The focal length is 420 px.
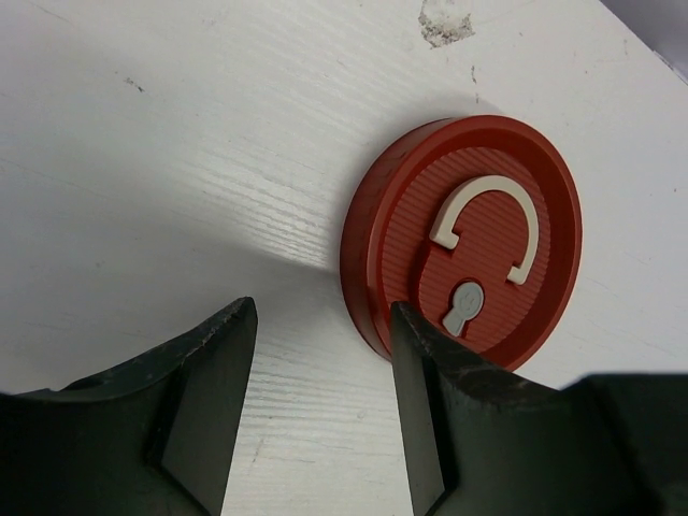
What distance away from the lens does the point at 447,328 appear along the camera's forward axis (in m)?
0.17

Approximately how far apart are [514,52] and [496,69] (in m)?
0.01

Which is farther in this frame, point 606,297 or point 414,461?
point 606,297

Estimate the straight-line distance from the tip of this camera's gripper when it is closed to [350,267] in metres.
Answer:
0.02

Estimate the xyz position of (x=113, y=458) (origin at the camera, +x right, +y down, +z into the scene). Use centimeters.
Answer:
(-3.1, 2.7, 5.8)

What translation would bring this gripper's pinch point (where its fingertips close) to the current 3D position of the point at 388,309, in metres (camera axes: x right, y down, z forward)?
(0.025, 0.001, 0.011)

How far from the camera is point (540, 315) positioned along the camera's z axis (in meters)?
0.19

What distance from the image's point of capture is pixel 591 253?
227 millimetres

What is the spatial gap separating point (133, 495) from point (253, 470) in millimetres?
110

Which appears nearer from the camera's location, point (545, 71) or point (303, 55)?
point (303, 55)

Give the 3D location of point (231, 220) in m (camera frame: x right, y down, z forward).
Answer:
(-0.037, -0.014, 0.148)

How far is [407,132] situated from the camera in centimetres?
17.0

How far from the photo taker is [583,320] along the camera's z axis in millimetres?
234

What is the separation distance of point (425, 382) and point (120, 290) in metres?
0.10

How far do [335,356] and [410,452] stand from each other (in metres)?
0.07

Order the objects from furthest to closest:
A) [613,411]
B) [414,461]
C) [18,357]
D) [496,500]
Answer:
[18,357], [414,461], [496,500], [613,411]

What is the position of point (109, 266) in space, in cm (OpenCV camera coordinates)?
(-7.3, 0.1, 13.5)

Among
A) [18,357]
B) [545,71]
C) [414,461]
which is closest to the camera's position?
[414,461]

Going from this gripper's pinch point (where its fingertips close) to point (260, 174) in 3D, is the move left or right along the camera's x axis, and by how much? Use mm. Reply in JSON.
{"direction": "left", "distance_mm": 21}

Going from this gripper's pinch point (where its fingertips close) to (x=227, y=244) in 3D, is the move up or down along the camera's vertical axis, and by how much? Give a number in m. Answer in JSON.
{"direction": "up", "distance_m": 0.023}

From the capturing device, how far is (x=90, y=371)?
13.8 cm

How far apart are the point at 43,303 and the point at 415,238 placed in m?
0.13

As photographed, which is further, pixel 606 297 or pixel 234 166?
pixel 606 297

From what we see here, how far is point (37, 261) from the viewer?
5.00 inches

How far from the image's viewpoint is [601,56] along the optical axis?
0.674 feet

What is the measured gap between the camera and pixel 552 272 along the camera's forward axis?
7.68 inches
